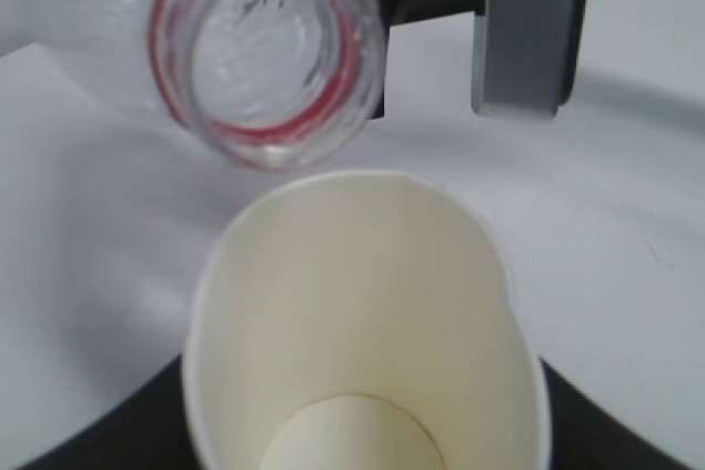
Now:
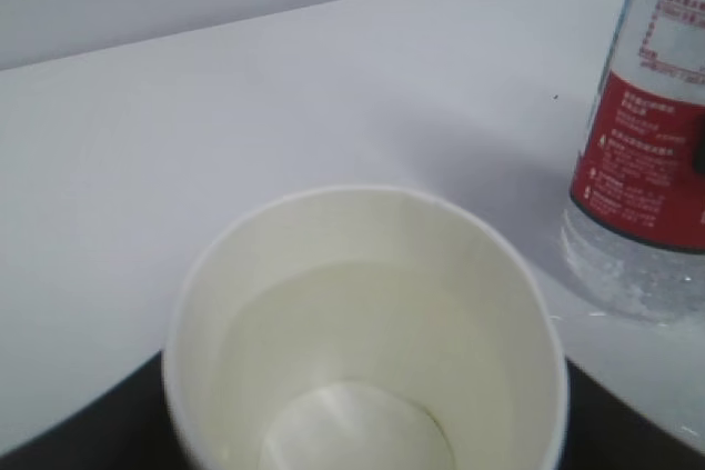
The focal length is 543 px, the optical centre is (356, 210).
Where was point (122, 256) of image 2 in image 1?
out of view
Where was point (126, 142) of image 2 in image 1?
out of view
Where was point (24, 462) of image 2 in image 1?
on the gripper
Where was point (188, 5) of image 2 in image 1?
out of view
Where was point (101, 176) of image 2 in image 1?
out of view
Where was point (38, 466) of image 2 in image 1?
on the gripper
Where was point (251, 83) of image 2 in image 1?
out of view
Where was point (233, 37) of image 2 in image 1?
out of view
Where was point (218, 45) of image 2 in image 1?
out of view
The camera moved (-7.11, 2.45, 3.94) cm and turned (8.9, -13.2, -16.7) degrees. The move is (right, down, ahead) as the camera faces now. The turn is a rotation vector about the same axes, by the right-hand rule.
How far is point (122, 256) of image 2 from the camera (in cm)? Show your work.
In image 1: out of view, so can't triangulate
Depth: about 21.9 cm
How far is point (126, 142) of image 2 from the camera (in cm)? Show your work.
In image 1: out of view, so can't triangulate
Depth: about 27.6 cm
